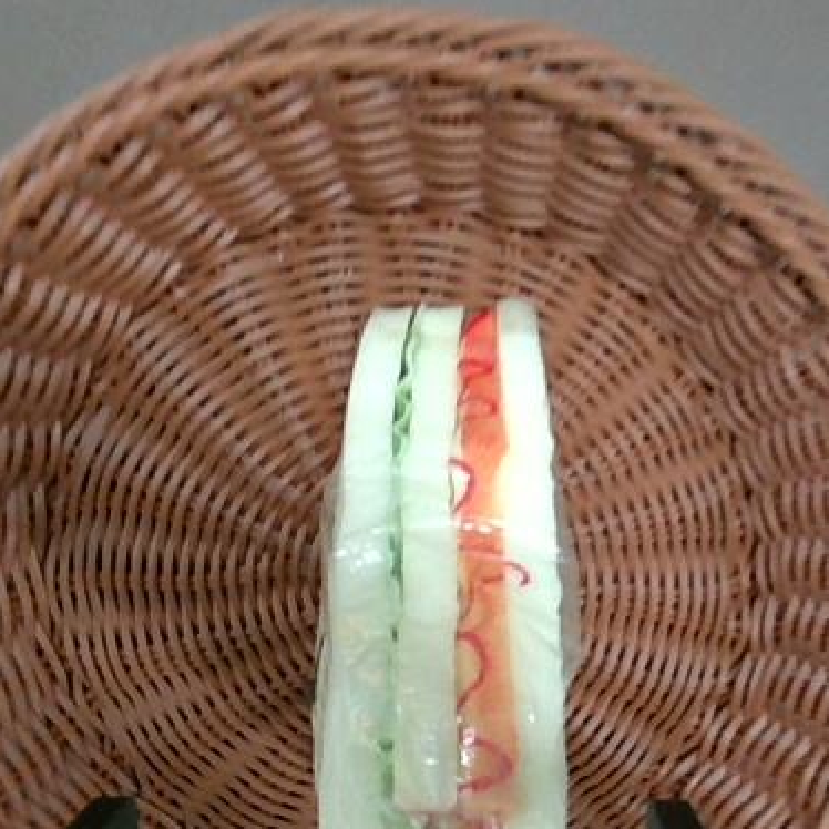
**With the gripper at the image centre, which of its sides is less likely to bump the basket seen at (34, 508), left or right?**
Right.

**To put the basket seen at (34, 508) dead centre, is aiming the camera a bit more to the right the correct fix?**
No.

